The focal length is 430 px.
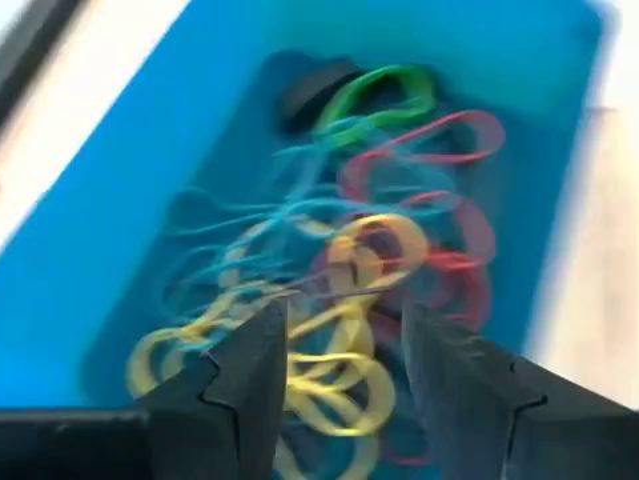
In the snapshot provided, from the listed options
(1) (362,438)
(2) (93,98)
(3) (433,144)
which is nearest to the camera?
(1) (362,438)

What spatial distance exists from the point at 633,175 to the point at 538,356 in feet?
0.36

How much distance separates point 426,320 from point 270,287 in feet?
0.37

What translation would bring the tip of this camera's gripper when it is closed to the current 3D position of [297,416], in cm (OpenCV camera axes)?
(-1.6, 5.3, 6.7)

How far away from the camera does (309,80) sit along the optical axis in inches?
9.47

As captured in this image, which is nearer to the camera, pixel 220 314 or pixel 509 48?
pixel 220 314

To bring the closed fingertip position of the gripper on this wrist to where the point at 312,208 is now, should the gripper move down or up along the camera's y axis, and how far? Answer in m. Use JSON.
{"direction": "up", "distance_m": 0.035}

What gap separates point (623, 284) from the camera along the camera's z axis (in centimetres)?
20.2

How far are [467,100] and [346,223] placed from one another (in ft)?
0.37

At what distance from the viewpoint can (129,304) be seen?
0.21 meters

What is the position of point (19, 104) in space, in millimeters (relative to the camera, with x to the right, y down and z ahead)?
(-197, -89, 276)

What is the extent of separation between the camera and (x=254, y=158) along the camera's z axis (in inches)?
9.57

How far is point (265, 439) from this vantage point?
77 millimetres

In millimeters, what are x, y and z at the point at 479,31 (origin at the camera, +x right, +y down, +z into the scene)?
(80, -104, 216)

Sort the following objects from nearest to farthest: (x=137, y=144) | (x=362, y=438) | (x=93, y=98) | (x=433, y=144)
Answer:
(x=362, y=438) < (x=137, y=144) < (x=433, y=144) < (x=93, y=98)

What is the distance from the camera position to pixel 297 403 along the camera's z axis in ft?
0.55

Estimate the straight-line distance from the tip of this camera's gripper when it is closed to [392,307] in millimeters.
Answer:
85

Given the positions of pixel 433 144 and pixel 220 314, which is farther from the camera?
pixel 433 144

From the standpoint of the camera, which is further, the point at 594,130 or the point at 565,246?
the point at 594,130

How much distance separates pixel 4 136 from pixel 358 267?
0.24 meters

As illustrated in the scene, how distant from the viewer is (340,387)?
0.17 metres

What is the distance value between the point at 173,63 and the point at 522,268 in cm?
18.4

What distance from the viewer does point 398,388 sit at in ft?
0.59

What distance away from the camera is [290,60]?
0.886 feet

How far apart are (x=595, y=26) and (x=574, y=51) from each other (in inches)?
0.53

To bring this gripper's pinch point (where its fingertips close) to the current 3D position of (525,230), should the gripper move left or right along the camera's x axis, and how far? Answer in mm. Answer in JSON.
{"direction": "right", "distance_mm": 84}

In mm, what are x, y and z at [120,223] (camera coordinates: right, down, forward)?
(-96, -8, 204)
